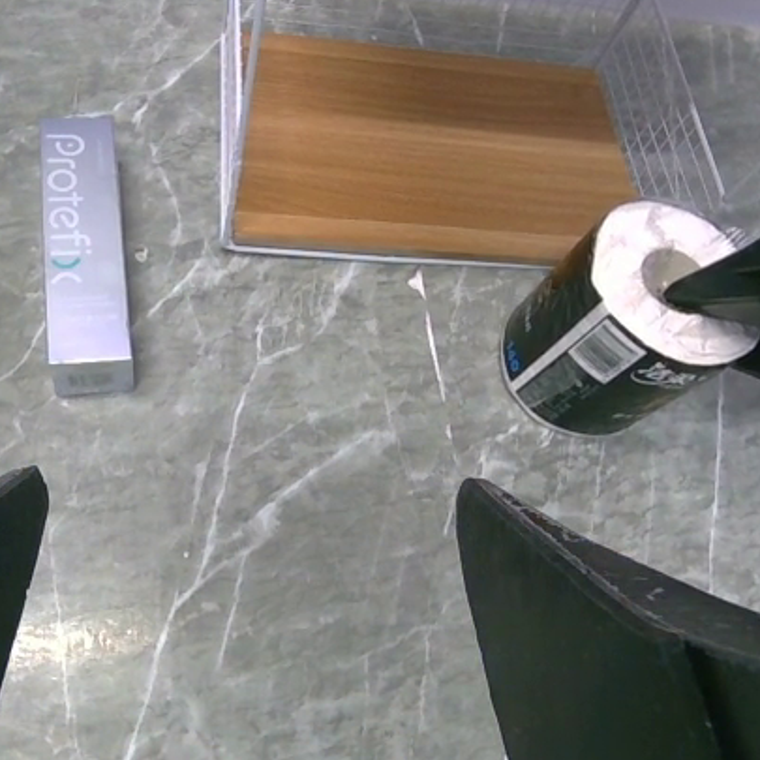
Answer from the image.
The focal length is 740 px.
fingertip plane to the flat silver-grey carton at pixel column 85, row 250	0.240 metres
